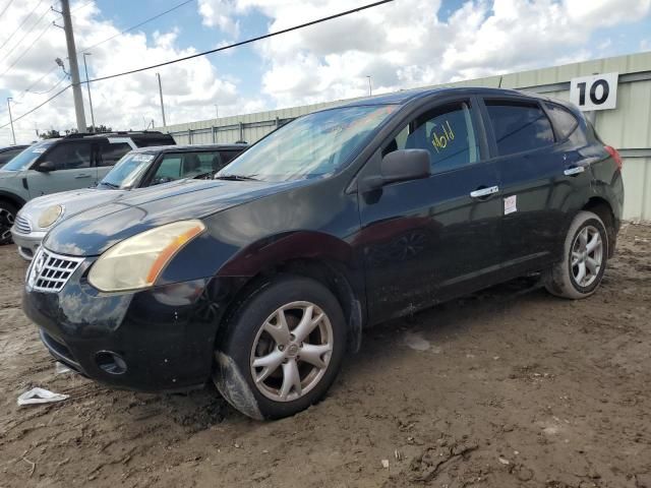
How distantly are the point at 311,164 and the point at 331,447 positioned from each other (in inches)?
65.4

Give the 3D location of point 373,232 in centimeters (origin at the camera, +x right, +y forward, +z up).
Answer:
(28, 296, 7)

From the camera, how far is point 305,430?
263 cm

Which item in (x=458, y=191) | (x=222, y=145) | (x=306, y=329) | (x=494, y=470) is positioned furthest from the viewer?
(x=222, y=145)

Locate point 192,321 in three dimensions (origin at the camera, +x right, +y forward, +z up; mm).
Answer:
(-618, 2377, -362)

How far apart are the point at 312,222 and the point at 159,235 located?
2.60 ft

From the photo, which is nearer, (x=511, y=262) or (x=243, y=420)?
(x=243, y=420)

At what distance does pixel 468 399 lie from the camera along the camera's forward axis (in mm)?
2877

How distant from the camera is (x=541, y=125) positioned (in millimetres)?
4145

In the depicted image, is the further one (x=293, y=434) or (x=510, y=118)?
(x=510, y=118)

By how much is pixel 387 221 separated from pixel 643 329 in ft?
7.50

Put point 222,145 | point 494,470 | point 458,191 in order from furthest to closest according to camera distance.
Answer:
point 222,145 > point 458,191 > point 494,470

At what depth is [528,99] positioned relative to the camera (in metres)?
4.12

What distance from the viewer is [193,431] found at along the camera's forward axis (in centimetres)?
271

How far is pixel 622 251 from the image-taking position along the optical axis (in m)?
6.45

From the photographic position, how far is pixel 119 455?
253cm

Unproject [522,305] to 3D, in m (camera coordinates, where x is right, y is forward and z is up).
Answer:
(1.70, 4.40, -0.53)

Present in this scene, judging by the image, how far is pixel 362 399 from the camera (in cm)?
293

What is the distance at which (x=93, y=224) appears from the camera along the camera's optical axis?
2.76m

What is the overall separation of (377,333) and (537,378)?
1.23 meters

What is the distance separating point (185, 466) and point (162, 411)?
612mm

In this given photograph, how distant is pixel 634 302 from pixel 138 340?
4069 millimetres

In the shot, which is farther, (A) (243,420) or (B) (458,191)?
(B) (458,191)
